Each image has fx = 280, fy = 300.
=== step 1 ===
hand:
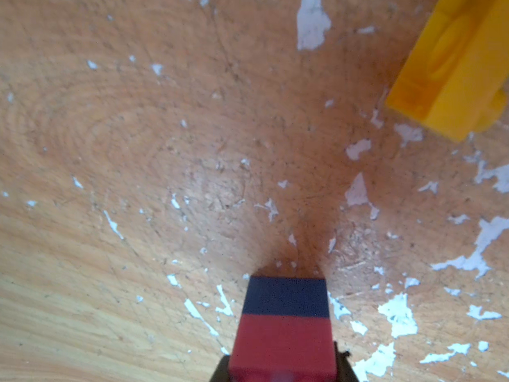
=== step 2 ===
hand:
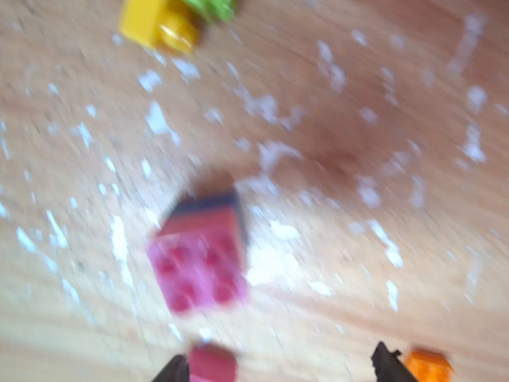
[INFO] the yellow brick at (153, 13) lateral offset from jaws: left: 1.5 inches
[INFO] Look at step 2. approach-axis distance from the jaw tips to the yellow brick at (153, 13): 1.3 inches
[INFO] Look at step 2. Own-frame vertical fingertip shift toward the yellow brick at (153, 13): up
